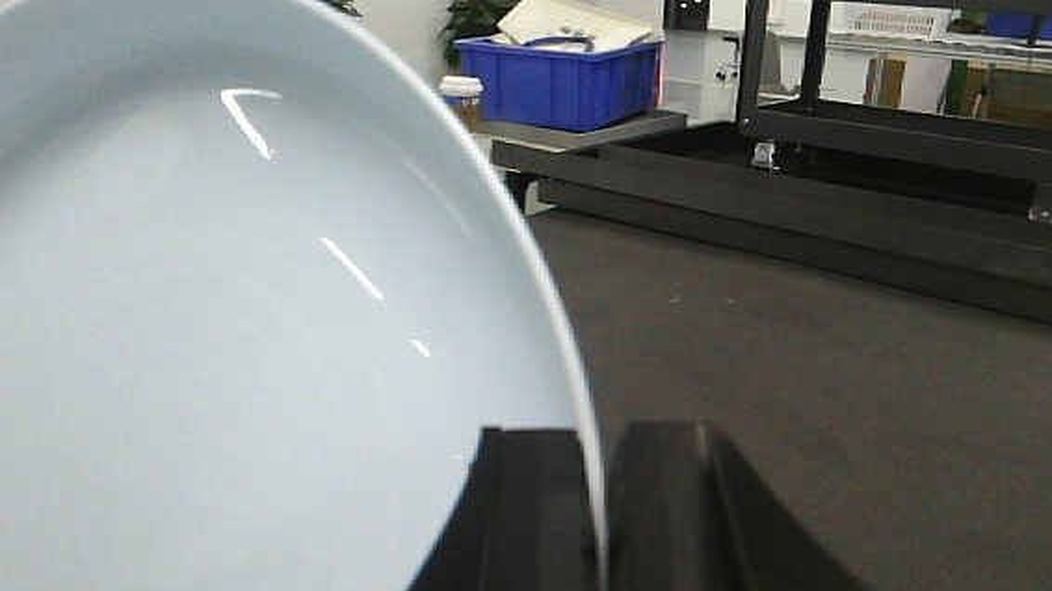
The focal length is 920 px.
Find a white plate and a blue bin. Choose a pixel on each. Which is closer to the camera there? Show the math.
White plate: pixel (279, 294), depth ~ 16.4 cm
Blue bin: pixel (551, 90), depth ~ 186.4 cm
Depths: 16.4 < 186.4
Answer: white plate
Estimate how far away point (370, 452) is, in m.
0.156
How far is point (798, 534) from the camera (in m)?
0.090
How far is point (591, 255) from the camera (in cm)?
113.2
